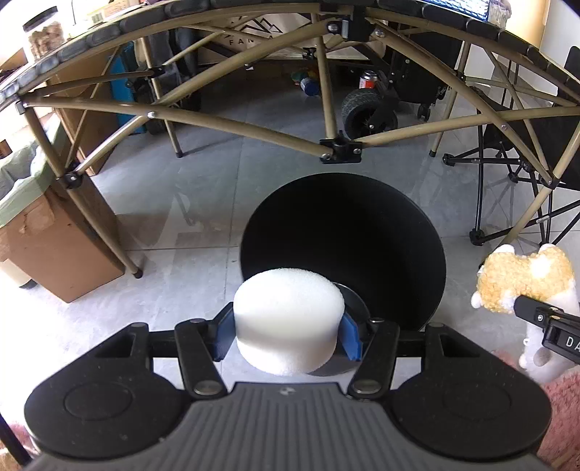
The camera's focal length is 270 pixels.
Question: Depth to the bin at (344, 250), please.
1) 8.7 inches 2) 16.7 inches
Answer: 2

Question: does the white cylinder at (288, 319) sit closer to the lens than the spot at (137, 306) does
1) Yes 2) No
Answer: 1

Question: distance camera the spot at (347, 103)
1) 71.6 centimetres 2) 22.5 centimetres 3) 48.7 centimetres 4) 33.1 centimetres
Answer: 1

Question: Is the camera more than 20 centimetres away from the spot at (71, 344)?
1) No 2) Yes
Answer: 2

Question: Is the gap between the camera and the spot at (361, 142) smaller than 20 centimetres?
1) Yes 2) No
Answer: 2

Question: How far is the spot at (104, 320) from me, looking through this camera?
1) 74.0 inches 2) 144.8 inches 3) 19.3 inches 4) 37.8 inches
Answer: 3

